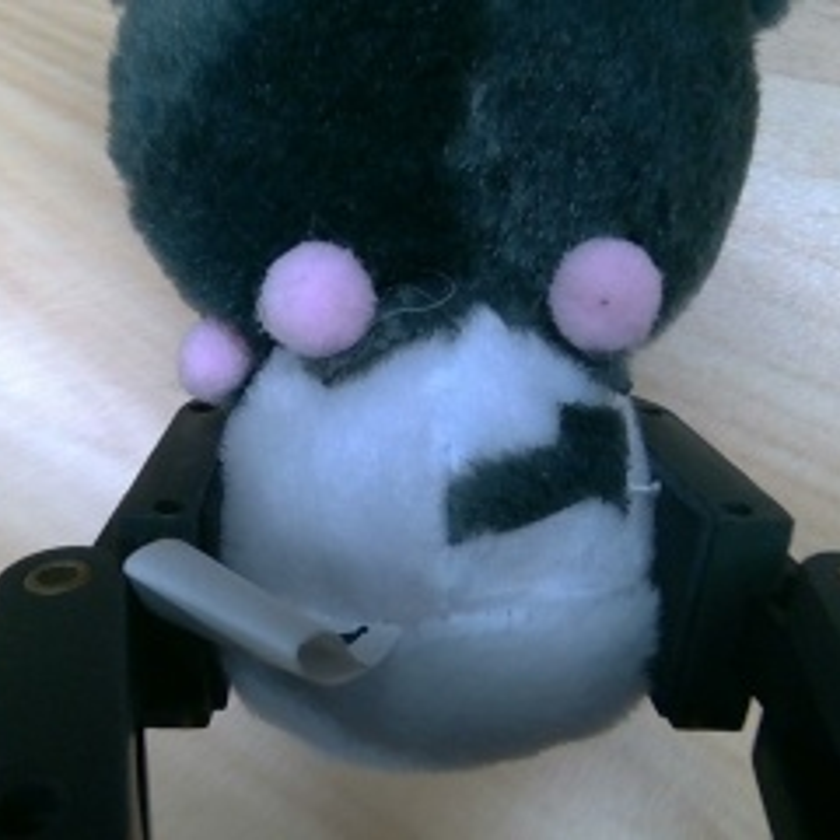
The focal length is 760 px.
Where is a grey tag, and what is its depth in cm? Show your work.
Pixel: (253, 614)
Opposite edges: (124, 564), (375, 663)
Apparent size = sqrt((375 - 124)**2 + (663 - 564)**2) = 270 px
Physical size ~ 2.6 cm
Distance from the camera = focal length * physical size / apparent size = 760 * 2.6 / 270 = 7.3 cm
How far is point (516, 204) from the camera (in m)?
0.072
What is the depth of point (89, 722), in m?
0.054
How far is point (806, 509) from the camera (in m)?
0.138
